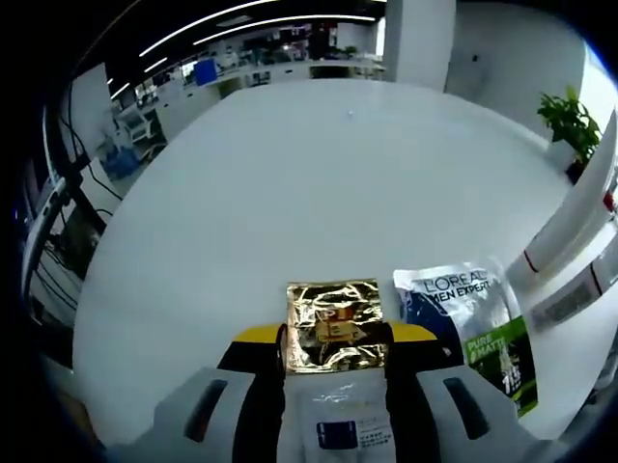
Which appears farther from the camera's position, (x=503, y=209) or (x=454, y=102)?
(x=454, y=102)

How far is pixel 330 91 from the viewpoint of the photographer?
0.510 meters

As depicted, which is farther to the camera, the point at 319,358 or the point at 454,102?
the point at 454,102

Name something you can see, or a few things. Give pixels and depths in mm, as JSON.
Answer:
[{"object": "green sachet", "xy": [483, 333], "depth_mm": 107}, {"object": "white worktop", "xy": [290, 183], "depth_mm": 213}]

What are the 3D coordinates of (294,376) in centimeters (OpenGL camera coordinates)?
(-2.1, -8.5, -10.3)

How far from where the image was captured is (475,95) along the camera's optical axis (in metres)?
1.707

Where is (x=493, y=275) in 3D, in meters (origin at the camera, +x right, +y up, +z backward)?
(0.151, -0.035, -0.140)

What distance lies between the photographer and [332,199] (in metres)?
0.196

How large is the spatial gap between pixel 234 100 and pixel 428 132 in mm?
621

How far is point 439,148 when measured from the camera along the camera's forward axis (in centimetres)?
27.8

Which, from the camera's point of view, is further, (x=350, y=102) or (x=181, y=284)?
(x=350, y=102)

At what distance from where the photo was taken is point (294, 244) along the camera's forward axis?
0.163 meters

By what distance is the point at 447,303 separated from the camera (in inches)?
4.98

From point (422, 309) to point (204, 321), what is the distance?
0.516 feet

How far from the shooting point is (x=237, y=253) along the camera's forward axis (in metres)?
0.159

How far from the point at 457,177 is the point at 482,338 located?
0.684 feet

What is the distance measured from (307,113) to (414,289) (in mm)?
386

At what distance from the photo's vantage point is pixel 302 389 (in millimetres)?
98
